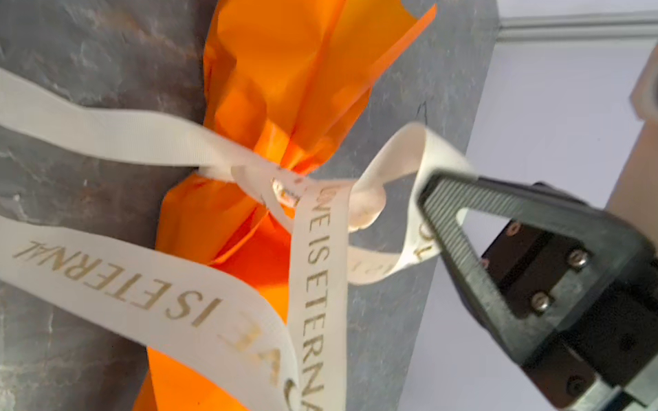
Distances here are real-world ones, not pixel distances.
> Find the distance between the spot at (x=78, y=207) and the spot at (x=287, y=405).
185 mm
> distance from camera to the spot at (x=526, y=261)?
209 mm
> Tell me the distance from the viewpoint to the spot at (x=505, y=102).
862 mm
